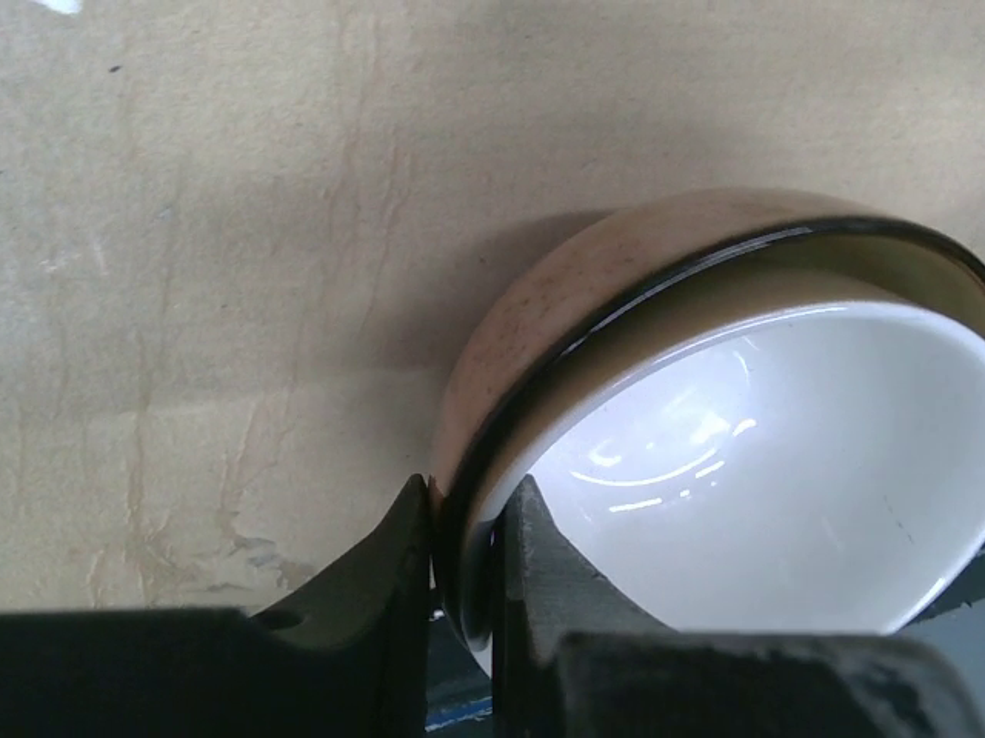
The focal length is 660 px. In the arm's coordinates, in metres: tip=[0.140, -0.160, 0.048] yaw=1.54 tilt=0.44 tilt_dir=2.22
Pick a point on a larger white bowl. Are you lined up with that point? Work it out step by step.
Larger white bowl: at (770, 442)
Where the gripper would land: (434, 393)
Error right in the picture ≈ 0.085 m
Error up in the picture ≈ -0.012 m
Picture right, in the arm's axes = (cos(yaw), sin(yaw)) = (cos(1.54), sin(1.54)) = (0.031, 1.000)
Picture up, in the arm's axes = (-sin(yaw), cos(yaw)) = (-1.000, 0.031)
Move = error right × picture right + error up × picture up = 0.085 × (0.031, 1.000) + (-0.012) × (-1.000, 0.031) = (0.015, 0.085) m
Goal = tip + move = (0.140, -0.160) + (0.015, 0.085) = (0.155, -0.075) m
Distance to move = √(0.015² + 0.085²) = 0.086 m
Lined up (within 0.02 m)? 0.086 ≥ 0.02, so no
